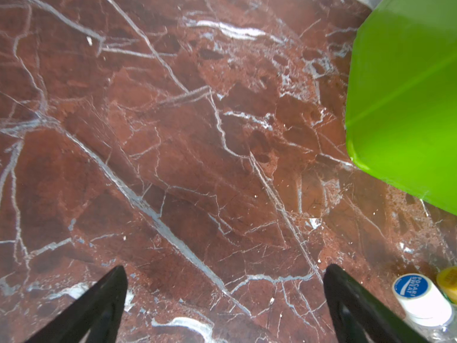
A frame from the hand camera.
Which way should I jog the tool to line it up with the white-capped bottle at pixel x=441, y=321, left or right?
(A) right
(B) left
A
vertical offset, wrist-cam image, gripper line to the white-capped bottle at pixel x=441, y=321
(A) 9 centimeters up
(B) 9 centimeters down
B
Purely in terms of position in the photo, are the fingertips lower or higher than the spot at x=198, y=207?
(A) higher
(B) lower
B
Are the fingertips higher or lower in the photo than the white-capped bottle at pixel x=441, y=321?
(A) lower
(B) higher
B
